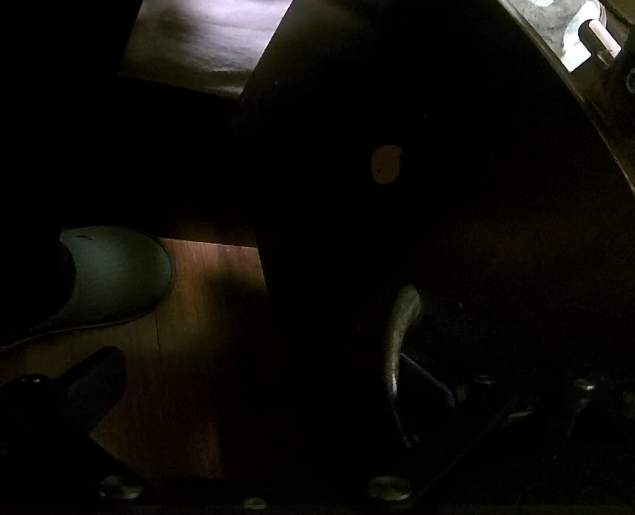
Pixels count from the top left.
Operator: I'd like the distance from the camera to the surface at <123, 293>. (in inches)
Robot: It's about 15.6in away.
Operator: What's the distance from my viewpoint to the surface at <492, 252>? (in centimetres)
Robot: Roughly 10.8cm from the viewpoint.
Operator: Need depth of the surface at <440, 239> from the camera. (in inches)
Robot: Approximately 4.7in.
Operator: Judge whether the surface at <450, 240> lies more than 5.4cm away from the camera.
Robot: yes
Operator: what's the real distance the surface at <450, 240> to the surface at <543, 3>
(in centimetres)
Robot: They're about 39.2cm apart.
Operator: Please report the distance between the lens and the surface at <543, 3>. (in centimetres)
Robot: It's 35.6cm away.
